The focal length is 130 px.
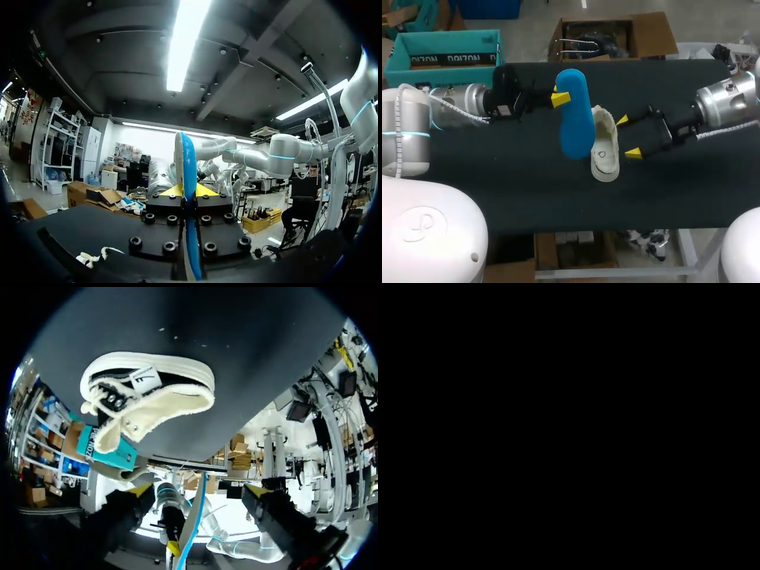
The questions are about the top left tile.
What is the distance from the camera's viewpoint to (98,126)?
4007 millimetres

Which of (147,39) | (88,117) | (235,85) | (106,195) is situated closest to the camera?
(106,195)

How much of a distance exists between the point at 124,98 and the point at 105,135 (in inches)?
63.18

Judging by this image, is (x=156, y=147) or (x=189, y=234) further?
(x=156, y=147)

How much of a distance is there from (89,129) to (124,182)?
2128 mm

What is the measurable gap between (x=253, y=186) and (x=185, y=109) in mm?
3688

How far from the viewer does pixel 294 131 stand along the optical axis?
12.982 ft

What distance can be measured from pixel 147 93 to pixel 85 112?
2.94 metres

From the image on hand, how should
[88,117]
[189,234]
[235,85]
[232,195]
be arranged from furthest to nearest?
[88,117] > [235,85] > [232,195] > [189,234]

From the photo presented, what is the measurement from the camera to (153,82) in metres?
3.31

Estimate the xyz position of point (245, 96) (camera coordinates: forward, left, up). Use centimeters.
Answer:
(351.9, -172.4, 134.7)

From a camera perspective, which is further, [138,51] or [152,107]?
[152,107]

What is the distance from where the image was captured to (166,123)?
4.64m

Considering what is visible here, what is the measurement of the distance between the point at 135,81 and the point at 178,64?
2360 mm

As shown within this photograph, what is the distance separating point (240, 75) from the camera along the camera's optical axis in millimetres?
2256

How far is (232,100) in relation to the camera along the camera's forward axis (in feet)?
12.64

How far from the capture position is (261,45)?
1.37 m

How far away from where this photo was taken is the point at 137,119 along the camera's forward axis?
177.14 inches

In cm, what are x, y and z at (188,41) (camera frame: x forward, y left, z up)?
(117.3, 2.5, 117.0)

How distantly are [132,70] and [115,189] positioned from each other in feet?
11.96

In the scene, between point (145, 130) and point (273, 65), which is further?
point (145, 130)

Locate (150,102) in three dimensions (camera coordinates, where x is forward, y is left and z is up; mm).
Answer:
(4453, 1493, 1350)

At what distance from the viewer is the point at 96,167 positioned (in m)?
3.51
